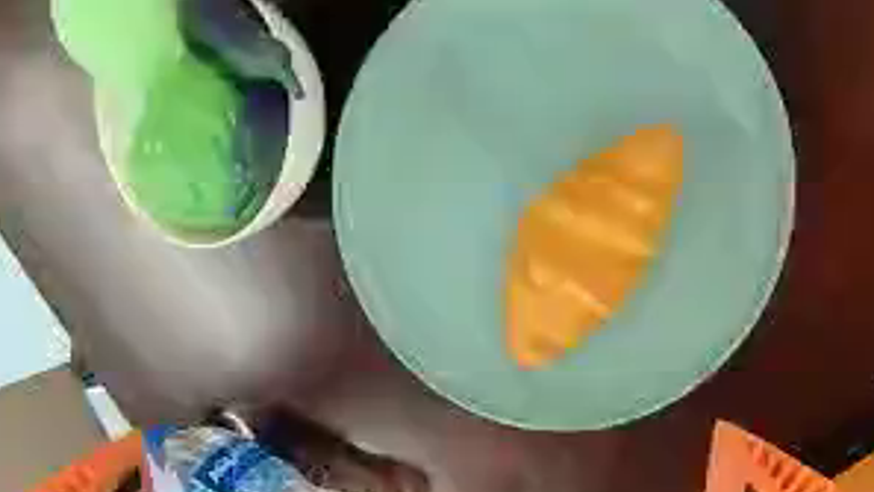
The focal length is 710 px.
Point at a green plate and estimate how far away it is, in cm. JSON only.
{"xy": [539, 54], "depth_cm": 37.5}
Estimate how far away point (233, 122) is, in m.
0.383
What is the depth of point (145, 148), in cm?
40.8
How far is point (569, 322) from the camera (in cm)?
35.9
